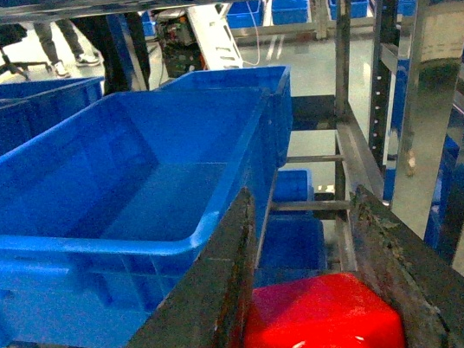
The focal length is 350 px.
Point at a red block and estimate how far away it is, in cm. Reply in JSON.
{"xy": [324, 313], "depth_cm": 7.3}
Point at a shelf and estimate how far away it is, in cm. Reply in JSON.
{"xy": [415, 106], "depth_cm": 28.0}
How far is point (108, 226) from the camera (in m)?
0.581
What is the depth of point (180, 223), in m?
0.575
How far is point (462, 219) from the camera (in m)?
0.385
